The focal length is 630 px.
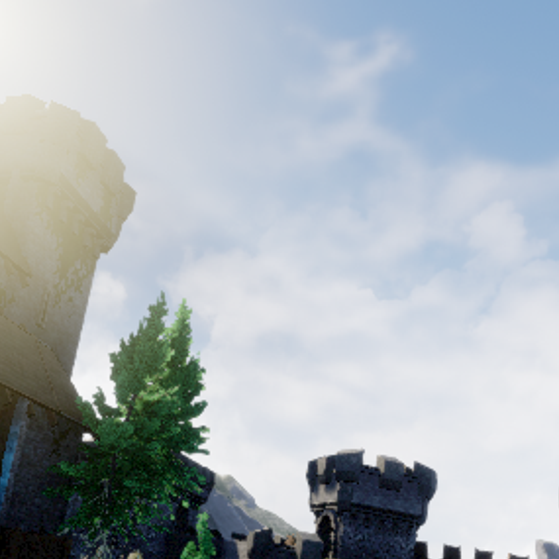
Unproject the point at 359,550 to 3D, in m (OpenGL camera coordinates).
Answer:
(5.11, -17.21, -38.75)

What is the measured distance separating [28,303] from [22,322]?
997mm

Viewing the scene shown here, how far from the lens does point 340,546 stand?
3864cm

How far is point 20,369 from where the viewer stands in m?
22.2

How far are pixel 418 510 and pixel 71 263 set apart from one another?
2676cm

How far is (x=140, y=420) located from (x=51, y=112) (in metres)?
15.1

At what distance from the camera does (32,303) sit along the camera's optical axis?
2767 centimetres

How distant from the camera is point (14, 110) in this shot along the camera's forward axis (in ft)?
98.0

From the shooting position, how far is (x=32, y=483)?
73.3 feet

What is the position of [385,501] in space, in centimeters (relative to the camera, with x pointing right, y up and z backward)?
(672, -1432, -4004)

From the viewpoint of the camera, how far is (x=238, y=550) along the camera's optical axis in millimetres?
43083

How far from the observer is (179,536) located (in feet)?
163

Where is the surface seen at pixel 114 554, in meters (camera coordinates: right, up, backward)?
(-13.75, -23.05, -48.34)

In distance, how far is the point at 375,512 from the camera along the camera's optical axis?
39600 millimetres

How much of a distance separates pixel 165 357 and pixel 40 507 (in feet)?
26.0

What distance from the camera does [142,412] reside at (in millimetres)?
23935
